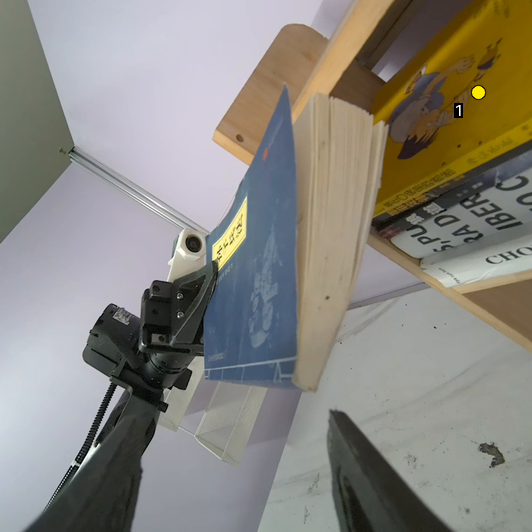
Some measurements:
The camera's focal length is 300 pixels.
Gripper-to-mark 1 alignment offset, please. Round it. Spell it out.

Right: sixteen centimetres; up: nine centimetres.

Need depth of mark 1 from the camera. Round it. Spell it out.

Nineteen centimetres.

